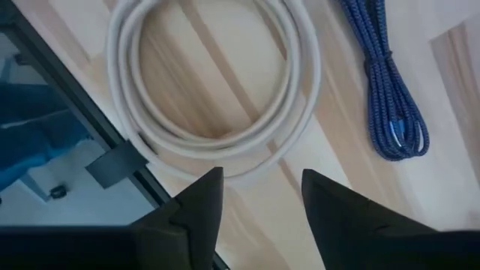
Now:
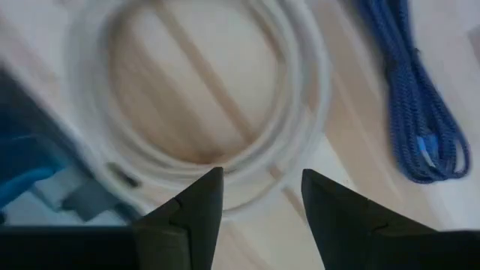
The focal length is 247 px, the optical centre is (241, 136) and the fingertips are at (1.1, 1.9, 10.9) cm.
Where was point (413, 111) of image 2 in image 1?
[387, 100]
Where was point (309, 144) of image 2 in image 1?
[301, 124]
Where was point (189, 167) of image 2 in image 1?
[201, 140]
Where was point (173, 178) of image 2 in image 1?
[188, 148]
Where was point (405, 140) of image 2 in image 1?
[379, 124]
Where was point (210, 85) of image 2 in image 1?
[224, 72]
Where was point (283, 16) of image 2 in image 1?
[287, 17]
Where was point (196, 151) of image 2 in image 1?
[208, 127]
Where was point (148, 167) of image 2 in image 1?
[168, 138]
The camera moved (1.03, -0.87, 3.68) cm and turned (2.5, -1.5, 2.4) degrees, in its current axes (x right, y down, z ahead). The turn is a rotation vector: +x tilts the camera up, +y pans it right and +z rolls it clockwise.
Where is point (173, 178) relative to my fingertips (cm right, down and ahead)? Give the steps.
In image 1: (188, 148)
Lens distortion: small
With the camera's turn undone = (188, 148) rotated by (-2.5, 1.5, -2.4) degrees = (195, 161)
Shift in x = 195 − 173 = 22 px
Pixels from centre = 195 − 241 = -46 px
Depth = (focal length × move right − pixels from centre × move ahead) / shift = (247 × 1.03 − (-46) × 3.68) / 22 = (254.41 − (-169.28)) / 22 = 423.69 / 22 = 19.3 cm
Right of the camera = (x − centre x) × depth / focal length = (173 − 241) × 19.3 / 247 = -5.3 cm
Down from the camera = (y − centre y) × depth / focal length = (178 − 136) × 19.3 / 247 = 3.3 cm
From the fingertips = (right, down, depth) − fingertips = (-5.3, 3.3, 19.3) − (1.1, 1.9, 10.9) = (-6.4, 1.4, 8.4) cm
Between the fingers? no
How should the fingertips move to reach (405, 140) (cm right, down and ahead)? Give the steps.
In image 1: (379, 124)
Lens distortion: small
With the camera's turn undone = (379, 124) rotated by (-2.5, 1.5, -2.4) degrees = (387, 129)
Shift in x = 387 − 405 = -18 px
Pixels from centre = 387 − 241 = 146 px
Depth = (focal length × move right − pixels from centre × move ahead) / shift = (247 × 1.03 − 146 × 3.68) / (-18) = (254.41 − 537.28) / (-18) = -282.87 / (-18) = 15.7 cm
Right of the camera = (x − centre x) × depth / focal length = (405 − 241) × 15.7 / 247 = 10.4 cm
Down from the camera = (y − centre y) × depth / focal length = (140 − 136) × 15.7 / 247 = 0.3 cm
From the fingertips = (right, down, depth) − fingertips = (10.4, 0.3, 15.7) − (1.1, 1.9, 10.9) = (9.3, -1.6, 4.8) cm
Between the fingers? no
